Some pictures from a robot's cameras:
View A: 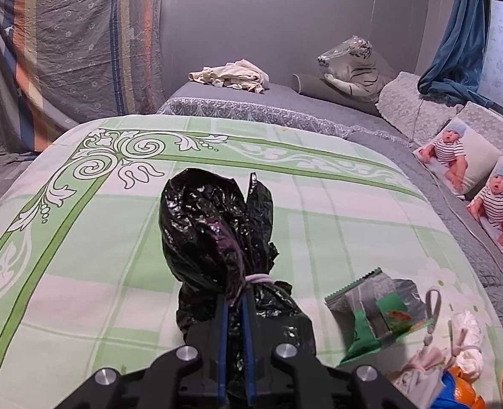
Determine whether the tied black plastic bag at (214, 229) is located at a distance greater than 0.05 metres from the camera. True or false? True.
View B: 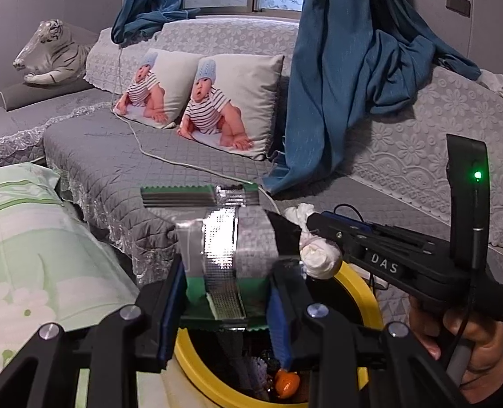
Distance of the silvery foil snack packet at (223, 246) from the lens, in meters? Roughly 0.095 metres.
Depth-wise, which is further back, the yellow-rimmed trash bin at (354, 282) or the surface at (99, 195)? The surface at (99, 195).
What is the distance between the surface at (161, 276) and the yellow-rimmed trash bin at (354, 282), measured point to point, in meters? Roughly 0.470 metres.
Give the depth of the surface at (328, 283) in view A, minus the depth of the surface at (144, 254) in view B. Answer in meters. -0.398 metres.
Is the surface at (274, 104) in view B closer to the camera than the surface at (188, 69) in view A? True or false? True.
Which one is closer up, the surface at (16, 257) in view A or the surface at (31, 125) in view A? The surface at (16, 257) in view A.
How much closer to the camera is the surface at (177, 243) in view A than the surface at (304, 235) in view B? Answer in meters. 0.125 metres.
